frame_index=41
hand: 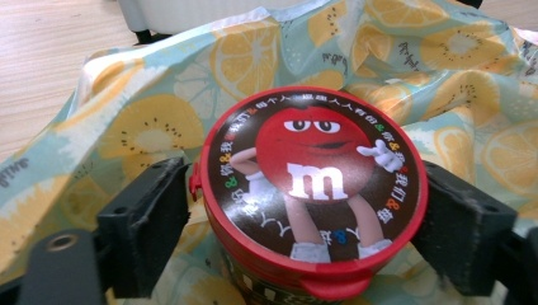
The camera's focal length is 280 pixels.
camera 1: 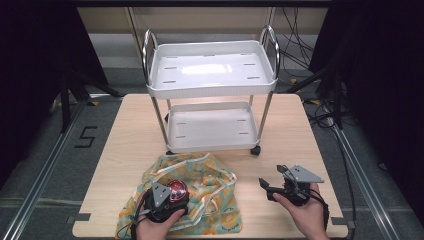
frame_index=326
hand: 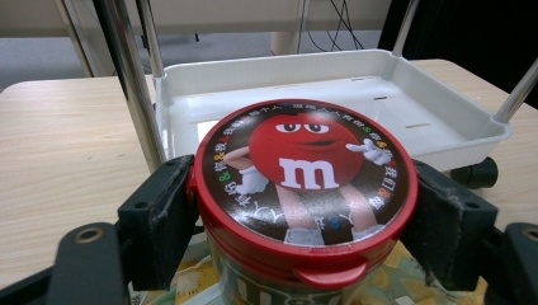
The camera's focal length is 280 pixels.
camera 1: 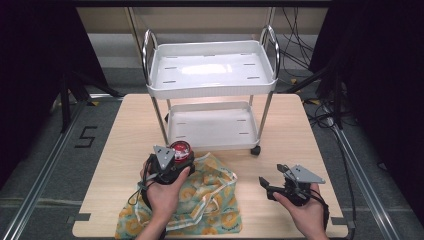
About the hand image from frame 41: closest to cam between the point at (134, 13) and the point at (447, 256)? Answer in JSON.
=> {"value": "point at (447, 256)"}
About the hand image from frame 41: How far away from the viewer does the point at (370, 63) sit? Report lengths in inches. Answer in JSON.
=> {"value_in": 7.0}
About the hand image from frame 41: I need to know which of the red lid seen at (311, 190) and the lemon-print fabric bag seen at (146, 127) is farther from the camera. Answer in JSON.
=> {"value": "lemon-print fabric bag"}
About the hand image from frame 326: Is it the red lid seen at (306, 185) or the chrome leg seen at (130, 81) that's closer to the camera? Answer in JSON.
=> {"value": "red lid"}
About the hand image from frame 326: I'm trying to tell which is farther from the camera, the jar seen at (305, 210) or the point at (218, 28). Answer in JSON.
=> {"value": "point at (218, 28)"}
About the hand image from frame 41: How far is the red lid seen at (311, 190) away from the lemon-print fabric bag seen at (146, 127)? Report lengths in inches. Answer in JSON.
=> {"value_in": 3.3}
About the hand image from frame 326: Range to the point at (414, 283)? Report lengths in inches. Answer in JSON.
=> {"value_in": 7.4}
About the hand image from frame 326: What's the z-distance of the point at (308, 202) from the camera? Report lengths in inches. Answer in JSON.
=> {"value_in": 2.7}
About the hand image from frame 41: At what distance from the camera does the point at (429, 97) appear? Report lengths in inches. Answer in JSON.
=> {"value_in": 6.3}
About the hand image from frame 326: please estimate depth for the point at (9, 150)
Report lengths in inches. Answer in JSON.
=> {"value_in": 11.9}
